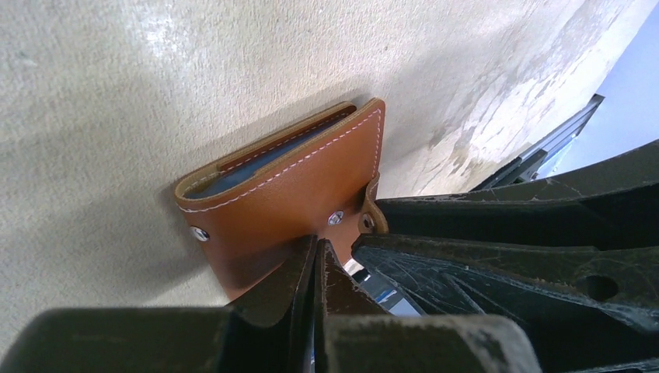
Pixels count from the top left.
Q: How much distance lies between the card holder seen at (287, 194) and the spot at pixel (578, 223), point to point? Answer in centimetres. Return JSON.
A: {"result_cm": 10.4}
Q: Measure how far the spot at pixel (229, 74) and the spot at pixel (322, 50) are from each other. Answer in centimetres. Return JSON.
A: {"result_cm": 3.2}
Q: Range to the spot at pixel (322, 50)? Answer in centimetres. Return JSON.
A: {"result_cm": 10.6}
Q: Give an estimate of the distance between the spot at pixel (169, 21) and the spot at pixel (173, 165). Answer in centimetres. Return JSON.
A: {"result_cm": 3.8}
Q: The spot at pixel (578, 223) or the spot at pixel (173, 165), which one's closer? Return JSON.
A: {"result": "spot at pixel (173, 165)"}
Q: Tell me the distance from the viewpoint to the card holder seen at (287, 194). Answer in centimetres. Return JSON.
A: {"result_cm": 11.4}
